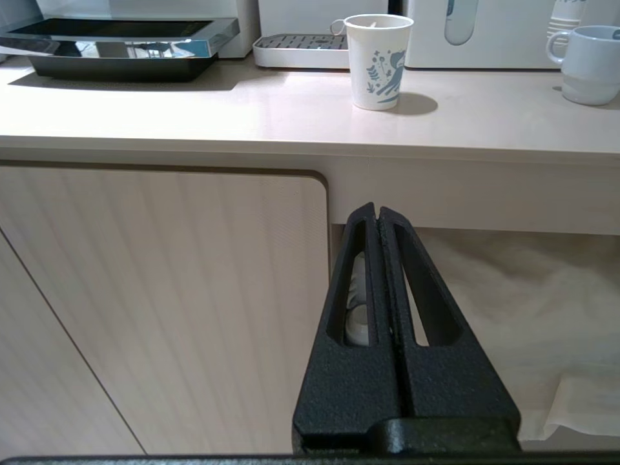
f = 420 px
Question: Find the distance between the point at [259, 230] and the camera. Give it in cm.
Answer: 49.1 cm.

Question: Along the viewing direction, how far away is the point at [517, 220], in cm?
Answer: 45.3 cm.

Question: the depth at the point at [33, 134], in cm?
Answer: 46.2 cm.

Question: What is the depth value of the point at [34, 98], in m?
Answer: 0.549 m.

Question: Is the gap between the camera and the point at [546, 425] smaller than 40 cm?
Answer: No.

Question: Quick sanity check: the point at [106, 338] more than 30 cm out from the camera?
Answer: Yes.

